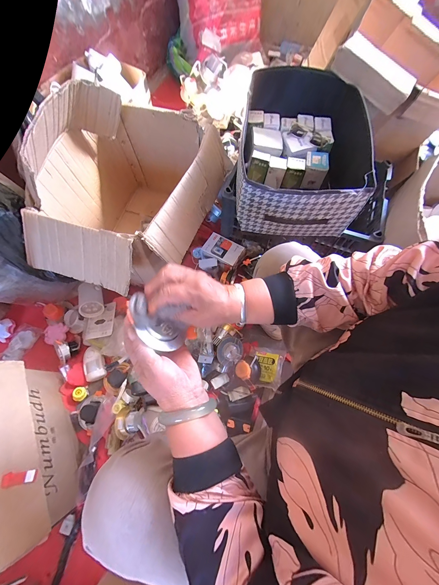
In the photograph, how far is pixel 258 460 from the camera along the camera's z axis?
36.8 cm

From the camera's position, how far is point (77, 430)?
0.708 m

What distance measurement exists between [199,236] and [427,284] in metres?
0.857

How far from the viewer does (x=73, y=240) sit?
0.585m

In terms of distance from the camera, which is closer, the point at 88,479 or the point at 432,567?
the point at 432,567

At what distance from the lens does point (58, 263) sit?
617 millimetres

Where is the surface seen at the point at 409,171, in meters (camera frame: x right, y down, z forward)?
(0.773, -0.492, 0.961)

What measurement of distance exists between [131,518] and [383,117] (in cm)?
106.9

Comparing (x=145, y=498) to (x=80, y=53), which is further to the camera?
(x=80, y=53)

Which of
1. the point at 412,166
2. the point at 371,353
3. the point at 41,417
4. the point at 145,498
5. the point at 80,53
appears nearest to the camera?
the point at 371,353

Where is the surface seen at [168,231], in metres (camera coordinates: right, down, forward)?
(-0.134, -0.159, 0.620)

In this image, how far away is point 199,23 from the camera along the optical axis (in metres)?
1.268

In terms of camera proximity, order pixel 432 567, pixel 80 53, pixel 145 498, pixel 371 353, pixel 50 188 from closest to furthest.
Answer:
pixel 432 567
pixel 371 353
pixel 145 498
pixel 50 188
pixel 80 53

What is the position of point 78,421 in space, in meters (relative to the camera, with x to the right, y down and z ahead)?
(-0.418, 0.382, 0.700)

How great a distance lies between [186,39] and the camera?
144.5cm

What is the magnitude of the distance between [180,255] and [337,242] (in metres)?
0.487

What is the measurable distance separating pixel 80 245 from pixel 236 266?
48.9 centimetres

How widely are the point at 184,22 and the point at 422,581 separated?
2.176m

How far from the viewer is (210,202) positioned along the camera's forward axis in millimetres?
761

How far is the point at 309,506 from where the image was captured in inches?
7.80

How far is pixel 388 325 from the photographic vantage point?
252 millimetres

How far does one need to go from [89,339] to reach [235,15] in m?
1.943

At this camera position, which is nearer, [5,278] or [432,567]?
[432,567]
